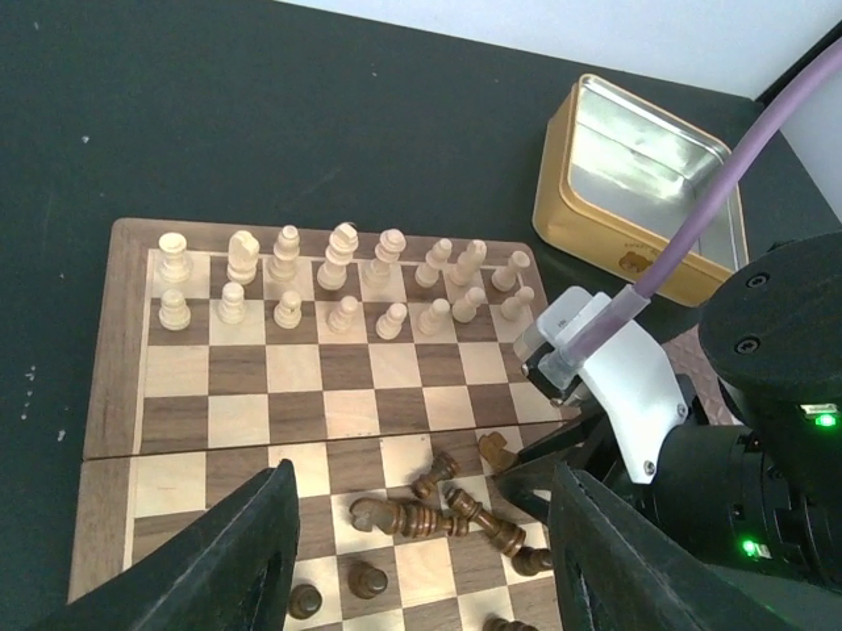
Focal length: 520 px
**Question:** Report fingertip-to-dark pawn at [366, 581] range. In inches, please. Round it.
**Answer:** 7 inches

